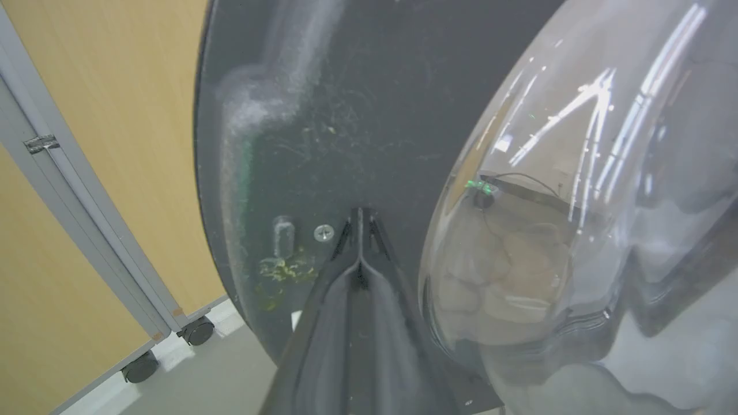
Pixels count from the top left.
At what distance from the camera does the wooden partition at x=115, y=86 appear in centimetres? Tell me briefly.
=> Somewhere near 41.3 cm.
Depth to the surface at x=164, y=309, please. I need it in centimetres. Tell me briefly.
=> Approximately 60.1 cm.
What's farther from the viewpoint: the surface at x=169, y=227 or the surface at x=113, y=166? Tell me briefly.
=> Farther: the surface at x=169, y=227
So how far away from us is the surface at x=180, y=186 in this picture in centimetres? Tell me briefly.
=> Roughly 52.8 cm.
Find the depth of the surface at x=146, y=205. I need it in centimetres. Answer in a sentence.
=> The surface at x=146, y=205 sits about 50.5 cm away.
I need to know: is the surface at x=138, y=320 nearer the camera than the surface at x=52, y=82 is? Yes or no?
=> no
